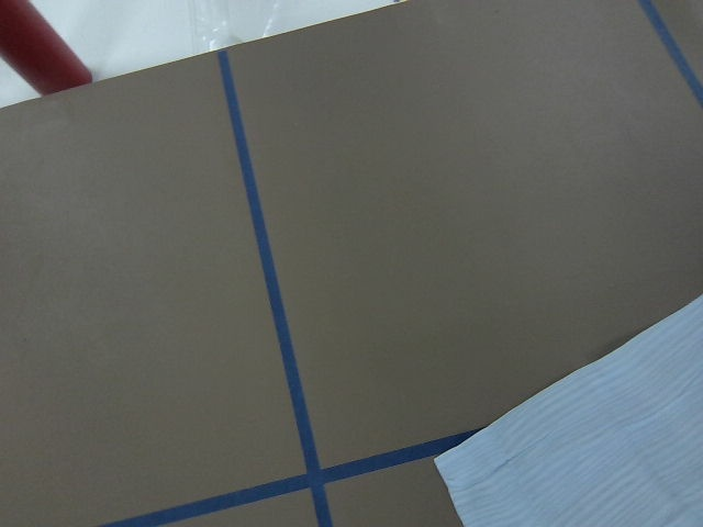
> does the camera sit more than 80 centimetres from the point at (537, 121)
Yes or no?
No.
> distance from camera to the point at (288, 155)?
43.0 centimetres.
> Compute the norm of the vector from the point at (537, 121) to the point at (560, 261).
12.3 centimetres.
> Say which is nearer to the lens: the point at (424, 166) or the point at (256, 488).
The point at (256, 488).
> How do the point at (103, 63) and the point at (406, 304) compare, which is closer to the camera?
The point at (406, 304).
